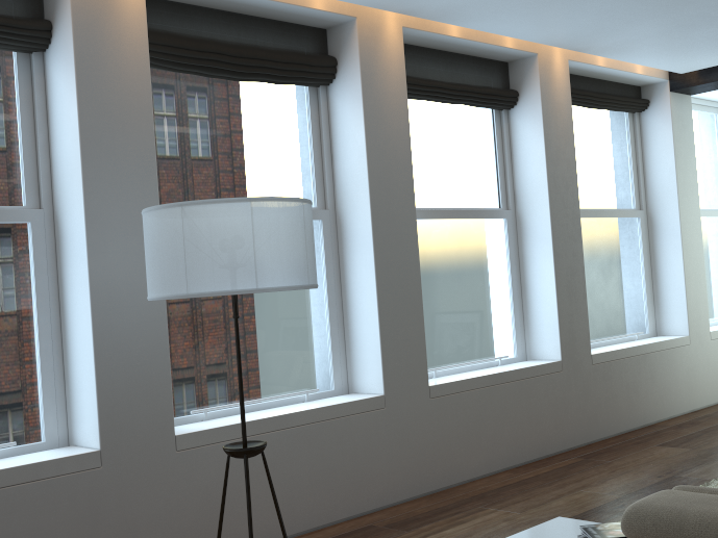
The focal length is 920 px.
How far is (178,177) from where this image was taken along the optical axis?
5.20 m

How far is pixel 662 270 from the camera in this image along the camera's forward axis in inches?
329

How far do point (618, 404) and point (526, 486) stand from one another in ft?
6.07

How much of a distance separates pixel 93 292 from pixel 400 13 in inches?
100

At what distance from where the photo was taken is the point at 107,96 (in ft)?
14.9

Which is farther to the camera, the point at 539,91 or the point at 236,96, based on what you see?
the point at 539,91

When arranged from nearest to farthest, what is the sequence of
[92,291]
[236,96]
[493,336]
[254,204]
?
[254,204] → [92,291] → [236,96] → [493,336]

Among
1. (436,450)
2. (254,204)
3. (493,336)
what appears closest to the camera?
(254,204)

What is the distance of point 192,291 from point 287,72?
94.7 inches

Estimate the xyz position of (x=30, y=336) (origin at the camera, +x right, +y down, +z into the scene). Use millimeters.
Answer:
(-1583, 327, 4558)

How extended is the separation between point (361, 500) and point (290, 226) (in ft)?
7.81

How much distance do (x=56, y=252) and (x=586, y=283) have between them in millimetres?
4595

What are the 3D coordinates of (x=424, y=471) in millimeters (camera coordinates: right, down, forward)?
(416, 1282, 5830)

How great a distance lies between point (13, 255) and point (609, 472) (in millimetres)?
3884

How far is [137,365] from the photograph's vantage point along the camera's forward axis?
455 centimetres

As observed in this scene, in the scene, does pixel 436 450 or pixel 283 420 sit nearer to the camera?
pixel 283 420

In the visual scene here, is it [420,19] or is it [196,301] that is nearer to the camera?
[196,301]

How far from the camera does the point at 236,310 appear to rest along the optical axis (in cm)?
387

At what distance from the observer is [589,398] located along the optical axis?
7082 mm

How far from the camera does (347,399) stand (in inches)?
219

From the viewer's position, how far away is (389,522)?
206 inches

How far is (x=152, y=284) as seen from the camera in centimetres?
369

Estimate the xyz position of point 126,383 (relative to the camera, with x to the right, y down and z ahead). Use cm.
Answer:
(-111, 55, 451)
